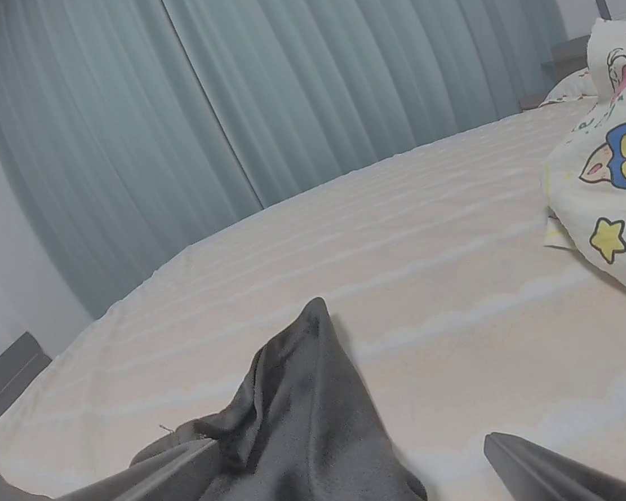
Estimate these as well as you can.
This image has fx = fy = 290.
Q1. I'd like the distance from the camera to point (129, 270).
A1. Approximately 1737 mm.

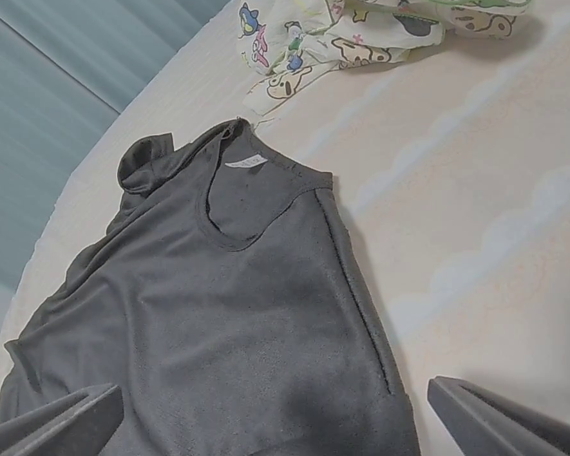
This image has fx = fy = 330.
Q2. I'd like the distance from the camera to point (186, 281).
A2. Approximately 254 mm.

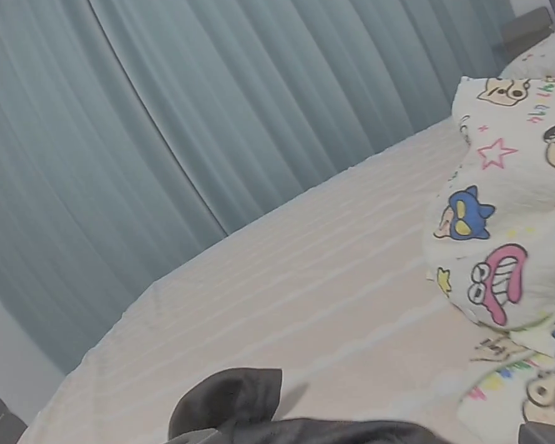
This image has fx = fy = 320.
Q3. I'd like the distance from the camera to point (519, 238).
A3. Approximately 150 mm.

